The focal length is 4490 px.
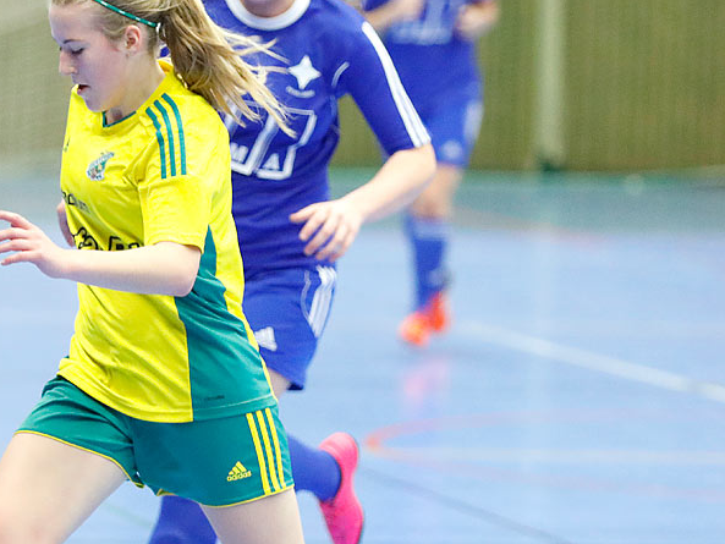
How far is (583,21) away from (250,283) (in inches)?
1204

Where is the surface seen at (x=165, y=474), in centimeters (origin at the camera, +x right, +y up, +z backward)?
(-33, -34, -748)

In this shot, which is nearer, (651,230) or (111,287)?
(111,287)

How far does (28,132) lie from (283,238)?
91.5 ft

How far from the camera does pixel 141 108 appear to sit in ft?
24.2

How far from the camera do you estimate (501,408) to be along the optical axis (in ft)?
55.6

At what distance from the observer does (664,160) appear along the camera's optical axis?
40292 mm

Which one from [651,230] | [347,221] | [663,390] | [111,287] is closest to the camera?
[111,287]

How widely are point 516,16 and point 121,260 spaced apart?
108ft

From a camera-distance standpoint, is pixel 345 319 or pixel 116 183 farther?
pixel 345 319

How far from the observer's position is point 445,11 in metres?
20.5

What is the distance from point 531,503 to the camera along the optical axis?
13.7m

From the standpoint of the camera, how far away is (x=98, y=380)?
7.51 meters

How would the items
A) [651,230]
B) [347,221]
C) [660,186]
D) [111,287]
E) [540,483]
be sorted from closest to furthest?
[111,287] < [347,221] < [540,483] < [651,230] < [660,186]

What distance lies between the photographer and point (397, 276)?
25.4 meters

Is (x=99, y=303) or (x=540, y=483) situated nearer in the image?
(x=99, y=303)

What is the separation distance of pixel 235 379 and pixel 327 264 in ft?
7.34

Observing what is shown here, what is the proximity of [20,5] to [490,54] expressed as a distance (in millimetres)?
5177

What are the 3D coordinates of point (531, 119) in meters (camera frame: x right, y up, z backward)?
(1.51, 1.37, -40.19)

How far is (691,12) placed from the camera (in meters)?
40.2

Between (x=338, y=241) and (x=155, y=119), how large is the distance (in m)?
1.12

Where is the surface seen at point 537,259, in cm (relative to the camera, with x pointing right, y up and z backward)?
(106, 7, -2720)

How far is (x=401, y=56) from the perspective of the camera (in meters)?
20.6
